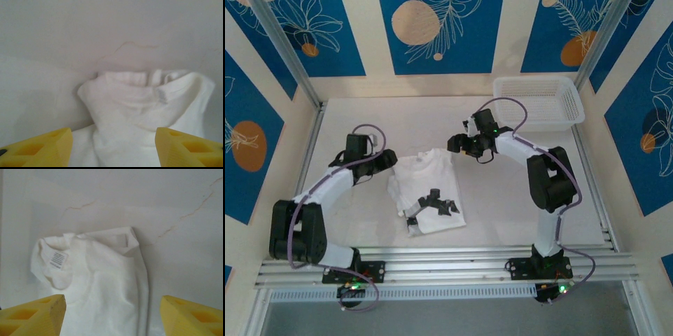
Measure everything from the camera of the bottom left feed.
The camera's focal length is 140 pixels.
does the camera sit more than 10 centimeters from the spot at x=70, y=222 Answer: Yes
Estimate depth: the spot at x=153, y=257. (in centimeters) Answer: 15.5 centimeters
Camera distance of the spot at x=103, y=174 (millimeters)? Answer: 196 millimeters
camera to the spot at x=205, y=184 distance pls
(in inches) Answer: 4.8 inches
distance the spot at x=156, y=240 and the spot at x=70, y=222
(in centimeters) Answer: 16.1 centimeters
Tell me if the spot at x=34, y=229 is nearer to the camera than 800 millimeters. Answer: Yes
